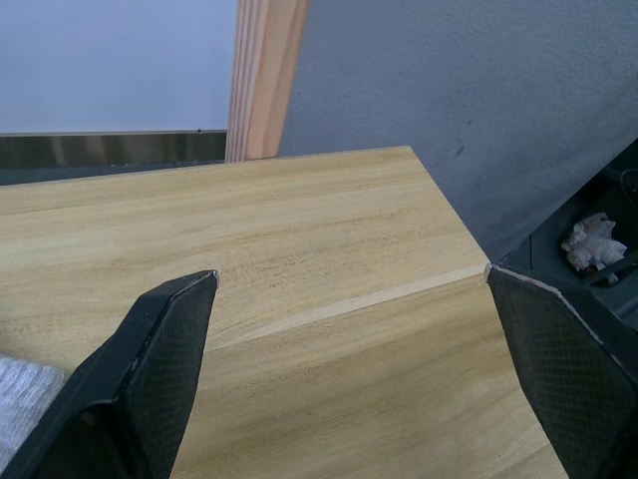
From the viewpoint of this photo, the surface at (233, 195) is 22.5 cm away.
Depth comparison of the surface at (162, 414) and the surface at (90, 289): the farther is the surface at (90, 289).
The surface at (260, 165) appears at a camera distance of 24.3 cm.
